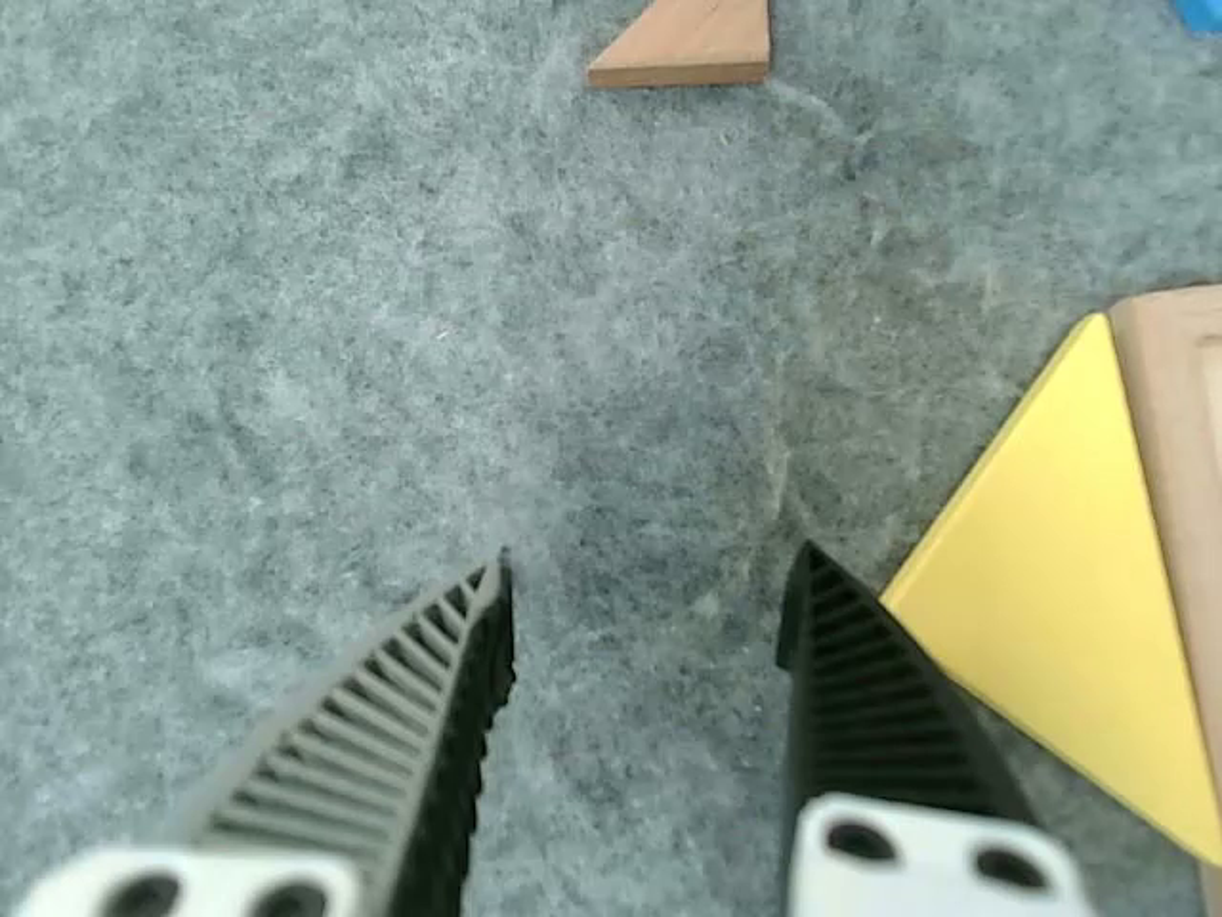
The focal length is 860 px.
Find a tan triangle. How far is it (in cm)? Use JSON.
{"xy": [688, 46], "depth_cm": 15.2}
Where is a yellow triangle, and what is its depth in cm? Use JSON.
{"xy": [1070, 554], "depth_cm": 14.3}
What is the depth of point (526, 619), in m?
0.155
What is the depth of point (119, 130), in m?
0.174
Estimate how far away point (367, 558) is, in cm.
16.2
